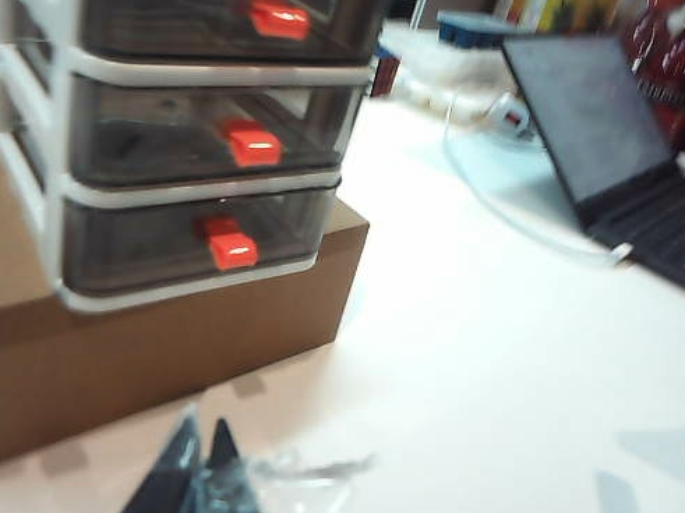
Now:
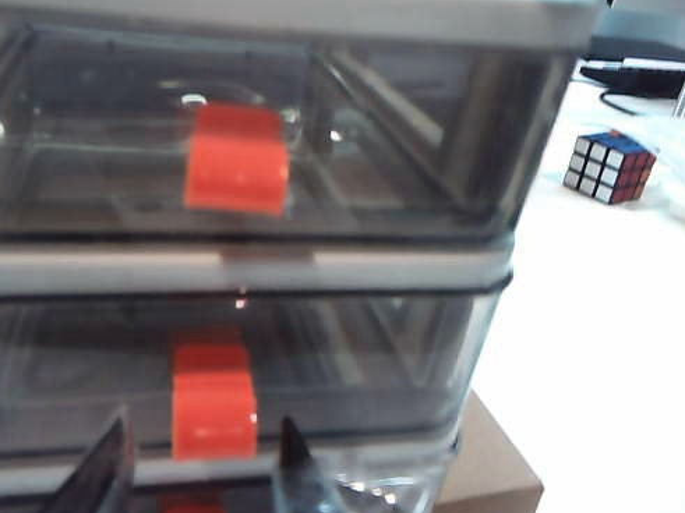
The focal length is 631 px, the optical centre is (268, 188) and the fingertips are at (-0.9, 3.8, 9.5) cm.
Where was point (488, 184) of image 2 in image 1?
[359, 37]
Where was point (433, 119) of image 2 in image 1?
[320, 11]
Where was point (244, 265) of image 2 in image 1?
[267, 72]
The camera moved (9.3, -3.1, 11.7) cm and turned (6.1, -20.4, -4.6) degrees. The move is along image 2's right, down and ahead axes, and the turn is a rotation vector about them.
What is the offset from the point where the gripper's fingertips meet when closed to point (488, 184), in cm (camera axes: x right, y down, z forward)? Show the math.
Same point in image 1: (359, 37)
Lens distortion: small
With the camera's turn undone = (359, 37) rotated by (-6.1, 20.4, 4.6) degrees = (618, 111)
Parallax in x = 618 - 488 = 130 px
Pixels from centre = 618 - 268 = 350 px
Depth = (focal length * move right - pixels from centre * move ahead) / parallax = (631 * 9.3 - 350 * 11.7) / 130 = (5868.3 - 4095) / 130 = 1773.3 / 130 = 13.6 cm
Right of the camera = (x - centre x) * depth / focal length = (488 - 268) * 13.6 / 631 = 4.7 cm
Down from the camera = (y - centre y) * depth / focal length = (184 - 188) * 13.6 / 631 = -0.1 cm
Offset = (right, down, depth) - fingertips = (4.7, -0.1, 13.6) - (-0.9, 3.8, 9.5) = (5.6, -3.9, 4.1) cm
Would the fingertips close on that exact spot? no
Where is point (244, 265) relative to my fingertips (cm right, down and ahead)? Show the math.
Same point in image 1: (267, 72)
Lens distortion: small
With the camera's turn undone = (267, 72) rotated by (-6.1, 20.4, 4.6) degrees = (507, 145)
Parallax in x = 507 - 244 = 263 px
Pixels from centre = 507 - 268 = 239 px
Depth = (focal length * move right - pixels from centre * move ahead) / parallax = (631 * 9.3 - 239 * 11.7) / 263 = (5868.3 - 2796.3) / 263 = 3072 / 263 = 11.7 cm
Right of the camera = (x - centre x) * depth / focal length = (244 - 268) * 11.7 / 631 = -0.4 cm
Down from the camera = (y - centre y) * depth / focal length = (265 - 188) * 11.7 / 631 = 1.4 cm
Offset = (right, down, depth) - fingertips = (-0.4, 1.4, 11.7) - (-0.9, 3.8, 9.5) = (0.5, -2.4, 2.2) cm
Would the fingertips close on that exact spot? no
